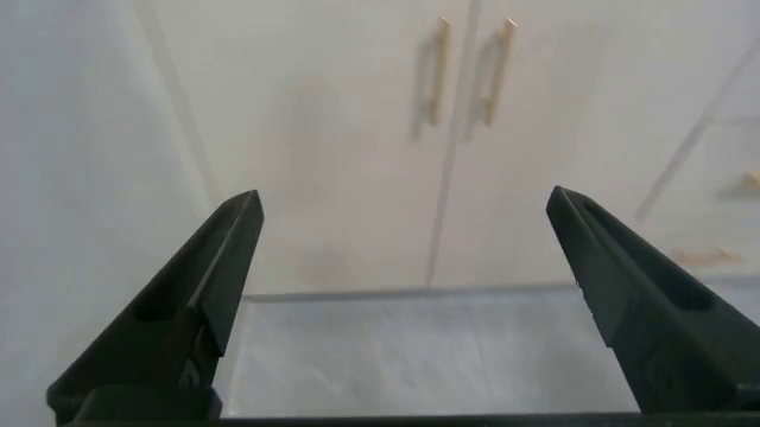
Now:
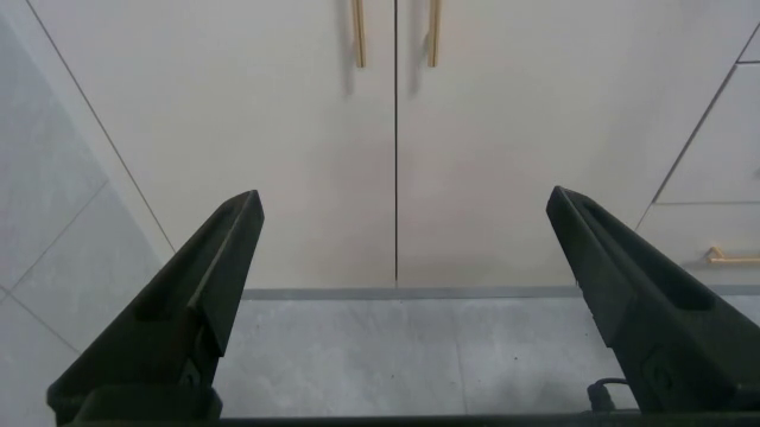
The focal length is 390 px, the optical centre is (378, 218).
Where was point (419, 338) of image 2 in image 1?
[445, 331]
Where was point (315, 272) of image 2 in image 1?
[363, 279]
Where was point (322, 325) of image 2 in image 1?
[361, 323]
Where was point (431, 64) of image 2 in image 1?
[486, 124]
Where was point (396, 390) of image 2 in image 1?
[431, 375]
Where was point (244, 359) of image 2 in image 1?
[297, 356]
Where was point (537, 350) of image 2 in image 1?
[541, 337]
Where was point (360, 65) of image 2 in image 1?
[432, 124]
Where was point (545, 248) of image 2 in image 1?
[552, 255]
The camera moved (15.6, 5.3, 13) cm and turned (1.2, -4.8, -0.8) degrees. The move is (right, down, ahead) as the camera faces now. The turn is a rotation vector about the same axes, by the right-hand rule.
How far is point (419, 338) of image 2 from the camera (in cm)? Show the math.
Same point in image 1: (445, 331)
Lens distortion: small
Without the rotation = (445, 331) rotated by (-1.2, 4.8, 0.8) degrees = (478, 343)
Shift in x = 478 - 419 = 59 px
Pixels from centre = 478 - 378 = 100 px
Depth = (focal length * move right - pixels from centre * move ahead) / shift = (390 * 15.6 - 100 * 13) / 59 = (6084 - 1300) / 59 = 4784 / 59 = 81.1 cm
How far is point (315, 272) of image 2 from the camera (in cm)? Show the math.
Same point in image 1: (363, 279)
Lens distortion: small
Without the rotation = (363, 279) rotated by (-1.2, 4.8, 0.8) degrees = (395, 287)
Shift in x = 395 - 315 = 80 px
Pixels from centre = 395 - 378 = 17 px
Depth = (focal length * move right - pixels from centre * move ahead) / shift = (390 * 15.6 - 17 * 13) / 80 = (6084 - 221) / 80 = 5863 / 80 = 73.3 cm
